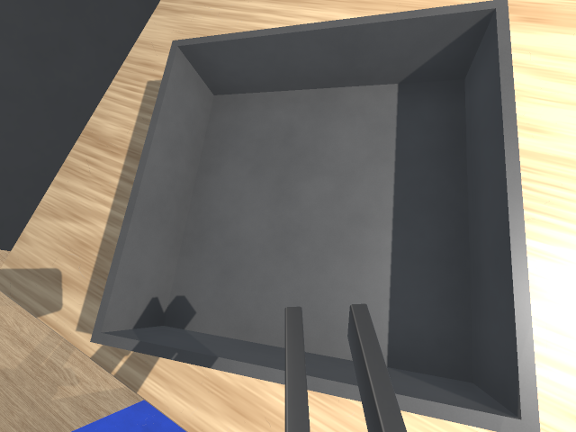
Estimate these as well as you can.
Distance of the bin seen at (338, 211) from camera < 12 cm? No.
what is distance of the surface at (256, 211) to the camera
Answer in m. 0.287 m.
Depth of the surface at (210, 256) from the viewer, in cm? 28.7 cm.
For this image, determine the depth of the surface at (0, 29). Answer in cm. 41.8 cm.
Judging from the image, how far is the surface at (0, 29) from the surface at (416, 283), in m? 0.626 m.
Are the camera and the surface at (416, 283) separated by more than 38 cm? No.
